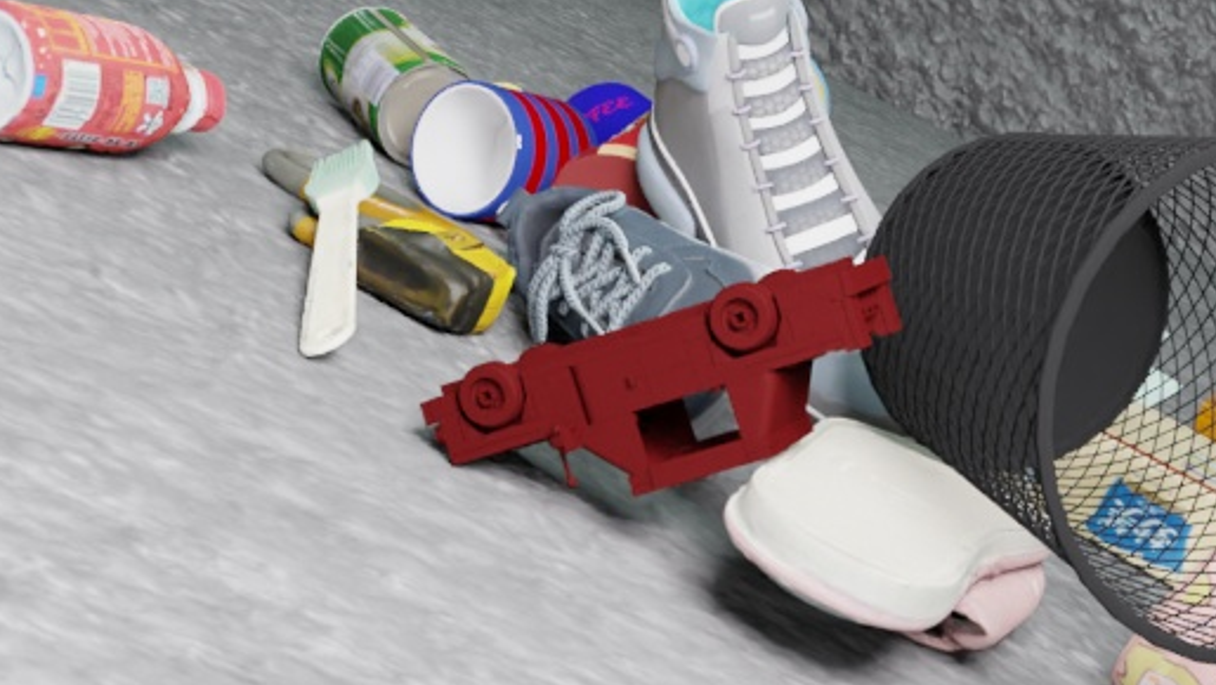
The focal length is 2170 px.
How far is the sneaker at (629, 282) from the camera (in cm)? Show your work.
Edges: (504, 209), (734, 428)
Actual size across the line of sight ~ 14.1 cm
Apparent size = sqrt((734 - 504)**2 + (428 - 209)**2) = 318 px
Distance from the camera = focal length * actual size / apparent size = 2170 * 14.1 / 318 = 96.2 cm
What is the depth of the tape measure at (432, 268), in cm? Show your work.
Edges: (356, 254), (509, 291)
Actual size across the line of sight ~ 7.1 cm
Apparent size = sqrt((509 - 356)**2 + (291 - 254)**2) = 157 px
Distance from the camera = focal length * actual size / apparent size = 2170 * 7.1 / 157 = 98.1 cm
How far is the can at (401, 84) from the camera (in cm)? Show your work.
Edges: (353, 10), (408, 162)
Actual size across the line of sight ~ 9.7 cm
Apparent size = sqrt((408 - 353)**2 + (162 - 10)**2) = 162 px
Distance from the camera = focal length * actual size / apparent size = 2170 * 9.7 / 162 = 129.9 cm
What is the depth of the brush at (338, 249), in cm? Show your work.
Edges: (347, 145), (314, 359)
Actual size across the line of sight ~ 9.3 cm
Apparent size = sqrt((347 - 314)**2 + (359 - 145)**2) = 217 px
Distance from the camera = focal length * actual size / apparent size = 2170 * 9.3 / 217 = 93.0 cm
